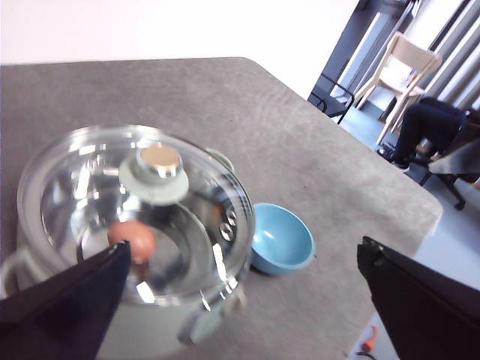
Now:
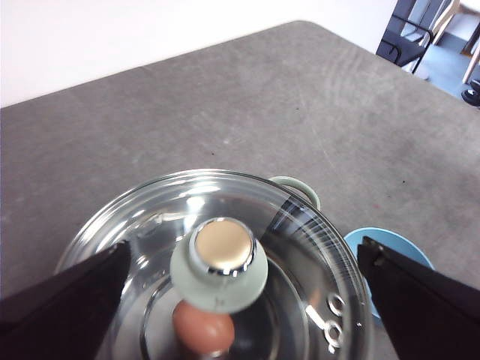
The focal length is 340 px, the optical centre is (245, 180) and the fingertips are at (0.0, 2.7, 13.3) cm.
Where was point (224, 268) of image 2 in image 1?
[159, 170]
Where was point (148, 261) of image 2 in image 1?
[98, 193]
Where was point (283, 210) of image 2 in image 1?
[203, 168]
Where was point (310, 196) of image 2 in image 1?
[228, 164]
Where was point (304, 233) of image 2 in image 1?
[214, 183]
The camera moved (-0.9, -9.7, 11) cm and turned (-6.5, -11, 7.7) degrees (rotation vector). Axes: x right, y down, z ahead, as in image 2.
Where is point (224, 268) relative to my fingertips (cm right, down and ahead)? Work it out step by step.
Match in image 1: (159, 170)
Lens distortion: small
Without the rotation = (159, 170) rotated by (6.5, 11, -7.7) degrees = (222, 139)
Parallax in y = 139 - 268 = -129 px
Pixels from centre = 139 - 180 = -41 px
Depth = (focal length × move down - pixels from centre × move ahead) / parallax = (340 × (-9.7) - (-41) × 11) / (-129) = (-3298 - (-451)) / (-129) = -2847 / (-129) = 22.1 cm
Right of the camera = (x - centre x) × depth / focal length = (224 - 245) × 22.1 / 340 = -1.4 cm
Down from the camera = (y - centre y) × depth / focal length = (268 - 180) × 22.1 / 340 = 5.7 cm
From the fingertips = (right, down, depth) - fingertips = (-1.4, 5.7, 22.1) - (0.0, 2.7, 13.3) = (-1.4, 3.0, 8.8) cm
Would the fingertips close on that exact spot? no
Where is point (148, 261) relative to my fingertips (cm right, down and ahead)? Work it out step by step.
Match in image 1: (98, 193)
Lens distortion: small
Without the rotation = (98, 193) rotated by (6.5, 11, -7.7) degrees = (171, 169)
Parallax in y = 169 - 261 = -92 px
Pixels from centre = 169 - 180 = -11 px
Depth = (focal length × move down - pixels from centre × move ahead) / parallax = (340 × (-9.7) - (-11) × 11) / (-92) = (-3298 - (-121)) / (-92) = -3177 / (-92) = 34.5 cm
Right of the camera = (x - centre x) × depth / focal length = (148 - 245) × 34.5 / 340 = -9.8 cm
Down from the camera = (y - centre y) × depth / focal length = (261 - 180) × 34.5 / 340 = 8.2 cm
From the fingertips = (right, down, depth) - fingertips = (-9.8, 8.2, 34.5) - (0.0, 2.7, 13.3) = (-9.8, 5.5, 21.2) cm
Would the fingertips close on that exact spot? no
